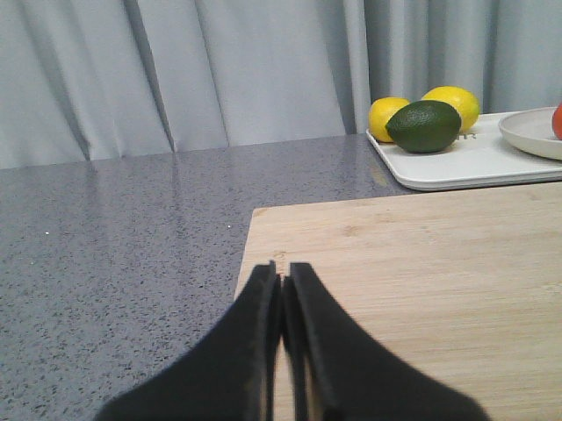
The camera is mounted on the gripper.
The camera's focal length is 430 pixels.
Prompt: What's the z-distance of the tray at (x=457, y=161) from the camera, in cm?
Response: 49.8 centimetres

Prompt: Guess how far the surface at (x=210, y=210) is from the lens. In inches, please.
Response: 17.4 inches

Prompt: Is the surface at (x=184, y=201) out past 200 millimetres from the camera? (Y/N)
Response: Y

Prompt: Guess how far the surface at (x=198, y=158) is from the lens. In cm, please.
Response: 64.6 centimetres

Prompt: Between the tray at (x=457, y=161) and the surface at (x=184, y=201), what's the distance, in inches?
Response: 12.3 inches

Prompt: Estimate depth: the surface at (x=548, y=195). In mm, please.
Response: 352 millimetres

